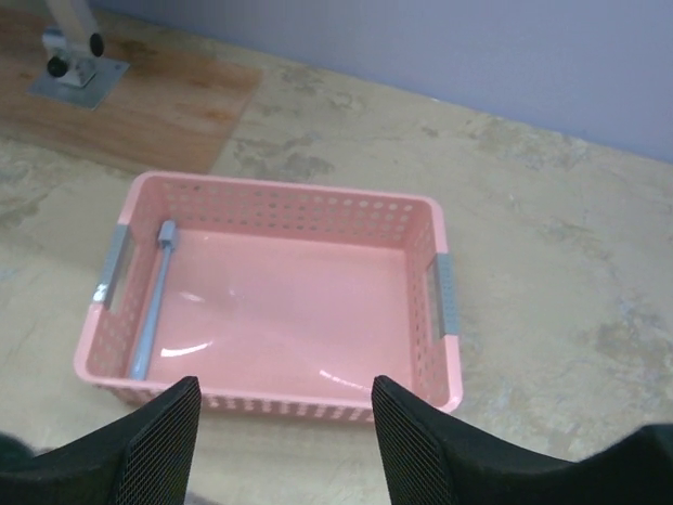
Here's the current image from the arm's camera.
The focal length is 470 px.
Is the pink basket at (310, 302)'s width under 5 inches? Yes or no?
no
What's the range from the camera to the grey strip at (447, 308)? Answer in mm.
Close to 392 millimetres.
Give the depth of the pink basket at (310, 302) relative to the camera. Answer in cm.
48 centimetres or so.
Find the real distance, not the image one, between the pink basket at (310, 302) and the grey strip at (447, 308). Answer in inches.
I'd say 6 inches.
